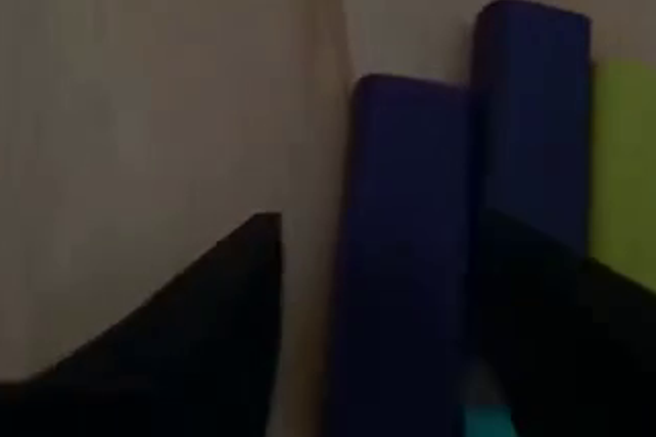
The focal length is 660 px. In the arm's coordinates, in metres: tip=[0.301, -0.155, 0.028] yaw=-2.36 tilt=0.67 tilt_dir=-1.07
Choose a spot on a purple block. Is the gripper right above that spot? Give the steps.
Purple block: at (391, 270)
Going straight down, the gripper lands at: (351, 251)
Gap right in the image ≈ 0.008 m
Gap up in the image ≈ -0.003 m
Image right, in the arm's axes = (cos(yaw), sin(yaw)) = (cos(-2.36), sin(-2.36)) = (-0.710, -0.704)
Image up, in the arm's axes = (-sin(yaw), cos(yaw)) = (0.704, -0.710)
Move = gap right × image right + gap up × image up = 0.008 × (-0.710, -0.704) + (-0.003) × (0.704, -0.710) = (-0.008, -0.004) m
Goal = tip + move = (0.301, -0.155) + (-0.008, -0.004) = (0.293, -0.159) m
Length of the move = √((-0.008)² + (-0.004)²) = 0.009 m
Lined up (within 0.02 m)? 0.009 < 0.02, so yes
